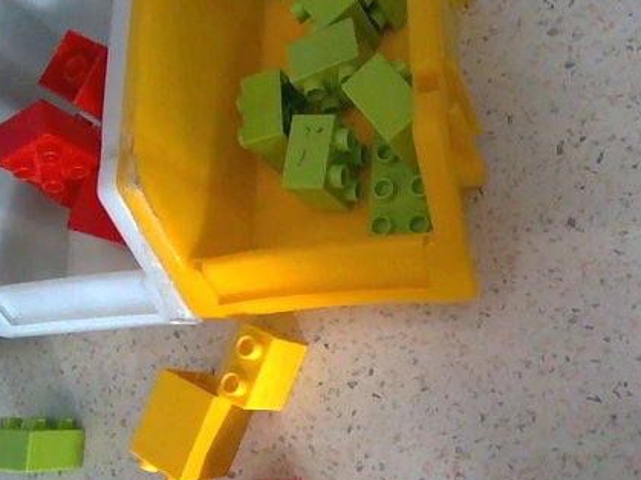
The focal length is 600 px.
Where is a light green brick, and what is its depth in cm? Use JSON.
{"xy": [26, 444], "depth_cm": 27.4}
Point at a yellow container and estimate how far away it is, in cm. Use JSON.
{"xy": [205, 14], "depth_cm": 25.5}
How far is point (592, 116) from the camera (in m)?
0.238
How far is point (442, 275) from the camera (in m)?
0.209
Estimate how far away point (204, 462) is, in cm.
25.0
